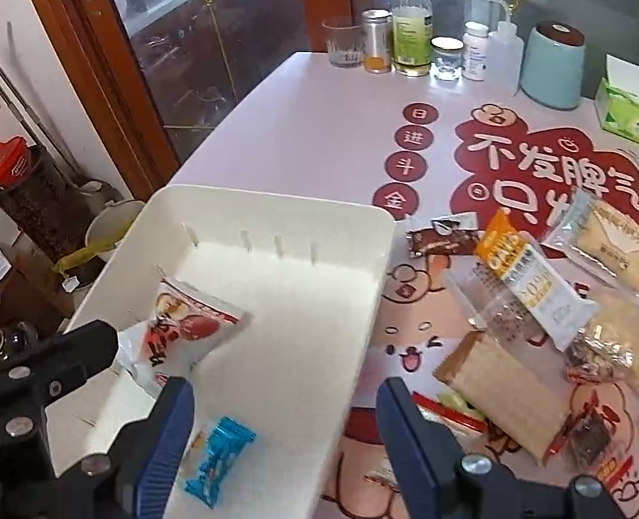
* **camera-to-white tray at (284, 215) distance:** 38 cm.
* **camera-to-teal canister at (555, 67) distance:** 52 cm.
* **the white tray at (284, 215) distance from the small blue packet at (221, 460):** 23 cm.
* **distant one of the spot at (580, 157), the small blue packet at (221, 460):** The spot at (580, 157).
* **more distant of the red-and-white snack packet at (194, 321) / the spot at (172, 432):** The red-and-white snack packet at (194, 321).
* **the red-and-white snack packet at (194, 321) / the spot at (553, 15) distance:** 76 cm.
